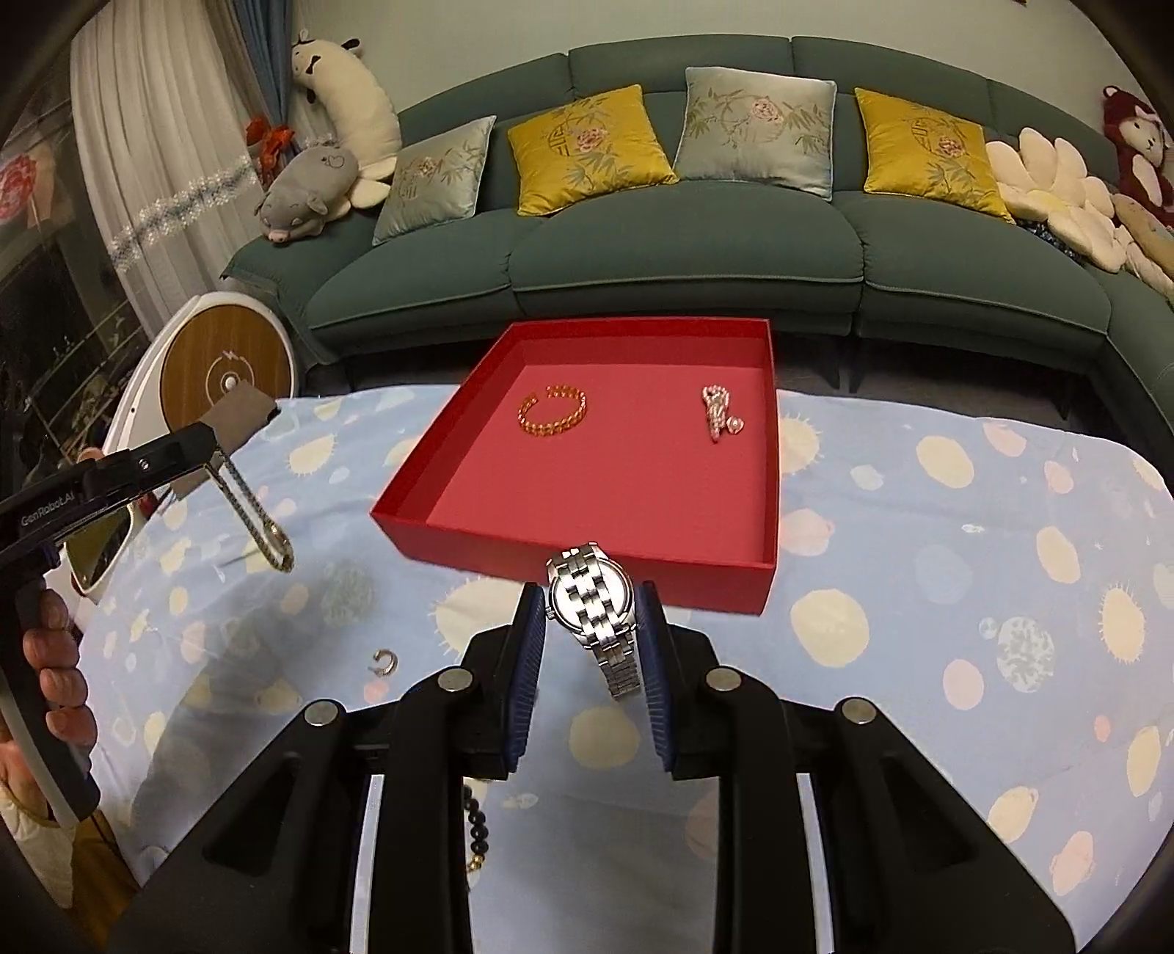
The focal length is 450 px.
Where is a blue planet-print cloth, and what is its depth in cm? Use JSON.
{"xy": [943, 574], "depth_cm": 20.1}
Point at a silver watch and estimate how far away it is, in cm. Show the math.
Location: (593, 601)
Edge pixels: (576, 639), (633, 593)
Size in pixels = √((633 − 576)² + (639 − 593)²) = 73 px
Real size ≈ 2.0 cm
Depth = focal length × real size ÷ size in pixels = 450 × 2.0 ÷ 73 = 12.3 cm
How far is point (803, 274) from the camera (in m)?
0.672
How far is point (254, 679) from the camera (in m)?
0.238
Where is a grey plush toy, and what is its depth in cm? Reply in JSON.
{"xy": [307, 197], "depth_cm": 93.6}
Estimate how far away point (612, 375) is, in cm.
39.8
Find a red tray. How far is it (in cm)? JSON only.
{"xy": [491, 498], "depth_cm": 32.1}
